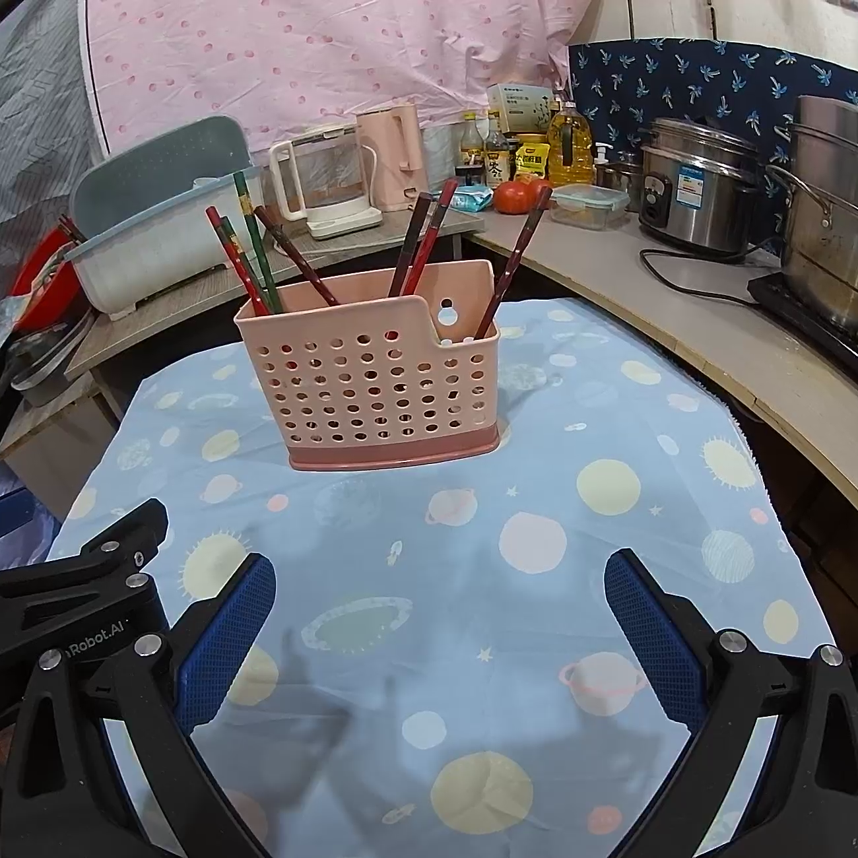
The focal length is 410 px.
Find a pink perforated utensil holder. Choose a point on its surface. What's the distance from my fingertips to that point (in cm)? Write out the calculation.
Where the fingertips would meet: pixel (444, 557), depth ≈ 12.9 cm
Pink perforated utensil holder: pixel (366, 383), depth ≈ 29.1 cm
Ahead = object depth - fingertip depth = 29.1 - 12.9 = 16.2 cm
Right of the fingertips ≈ -5.5 cm
Down from the fingertips ≈ -8.1 cm
Total distance = √(ahead² + right² + down²) = √(16.2² + (-5.5)² + (-8.1)²) = 18.9 cm
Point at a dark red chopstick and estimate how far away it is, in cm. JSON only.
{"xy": [425, 200], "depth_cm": 19.0}
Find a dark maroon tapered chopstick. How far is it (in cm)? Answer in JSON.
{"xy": [546, 192], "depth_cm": 25.9}
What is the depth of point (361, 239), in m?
0.653
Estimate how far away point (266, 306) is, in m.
0.293
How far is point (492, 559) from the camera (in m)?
0.273
